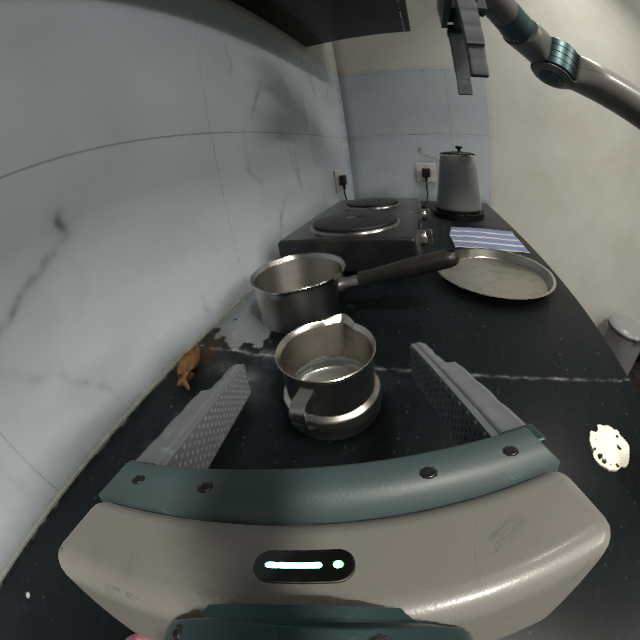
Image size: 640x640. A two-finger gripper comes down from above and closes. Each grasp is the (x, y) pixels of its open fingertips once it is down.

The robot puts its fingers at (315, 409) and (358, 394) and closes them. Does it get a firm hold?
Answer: No

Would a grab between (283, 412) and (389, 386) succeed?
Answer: Yes

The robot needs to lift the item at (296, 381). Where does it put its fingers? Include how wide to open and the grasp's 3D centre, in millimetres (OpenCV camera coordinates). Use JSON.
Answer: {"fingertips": [[286, 417], [385, 386]], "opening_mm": 84, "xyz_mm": [14, 65, 226]}

